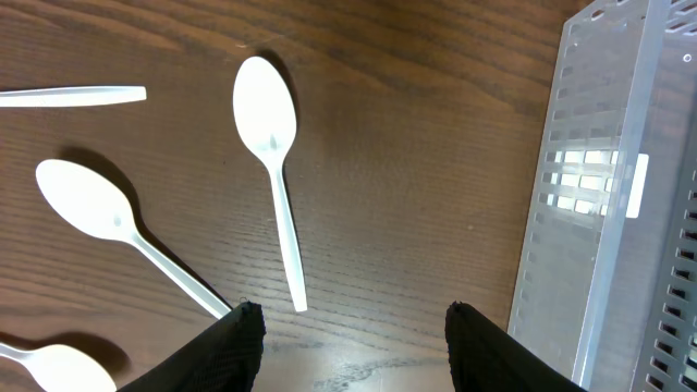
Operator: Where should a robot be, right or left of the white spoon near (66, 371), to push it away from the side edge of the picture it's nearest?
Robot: left
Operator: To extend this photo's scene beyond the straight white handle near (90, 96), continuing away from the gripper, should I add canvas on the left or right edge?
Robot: left
